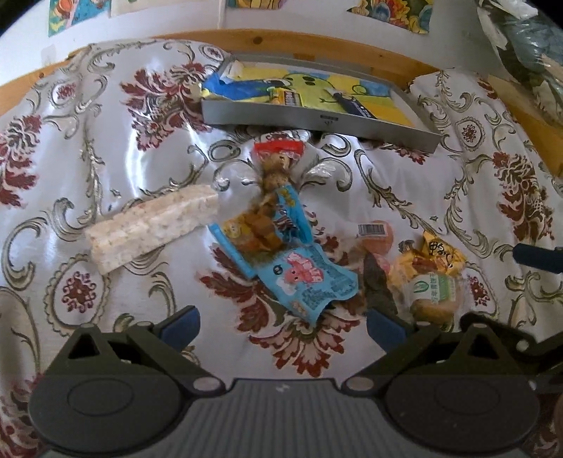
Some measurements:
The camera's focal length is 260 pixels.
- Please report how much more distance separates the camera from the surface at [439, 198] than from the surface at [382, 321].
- Around 7.5 in.
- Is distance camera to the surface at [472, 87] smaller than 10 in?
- No.
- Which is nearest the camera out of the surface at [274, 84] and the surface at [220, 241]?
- The surface at [220, 241].
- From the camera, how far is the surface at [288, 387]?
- Around 2.3 in.
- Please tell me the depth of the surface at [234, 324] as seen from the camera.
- Around 7.1 in.
